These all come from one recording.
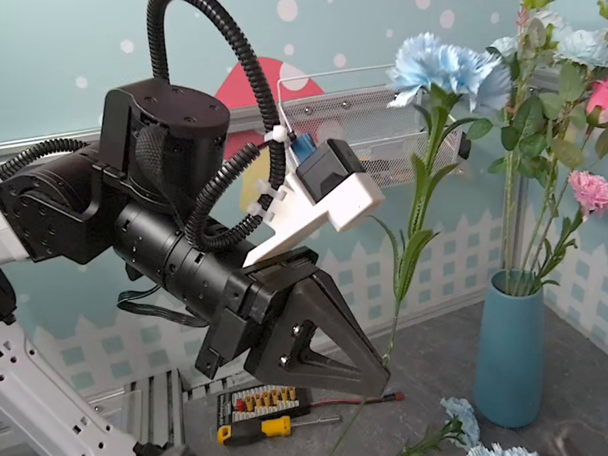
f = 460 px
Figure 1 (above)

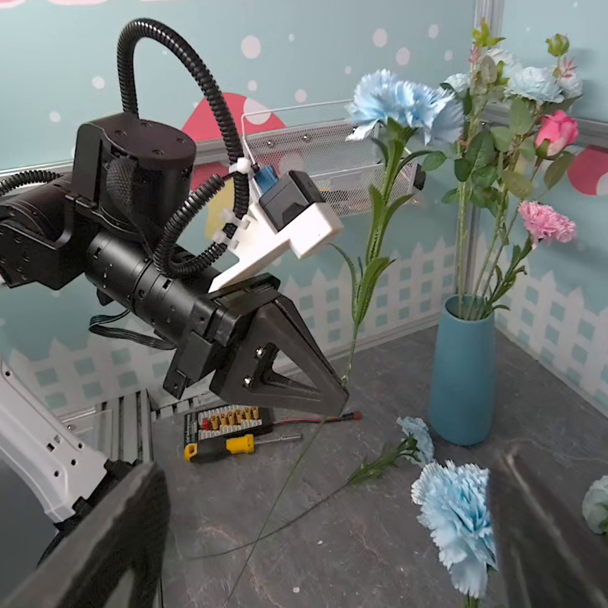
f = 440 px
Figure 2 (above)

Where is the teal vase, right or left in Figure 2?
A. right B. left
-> A
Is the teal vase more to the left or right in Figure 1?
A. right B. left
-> A
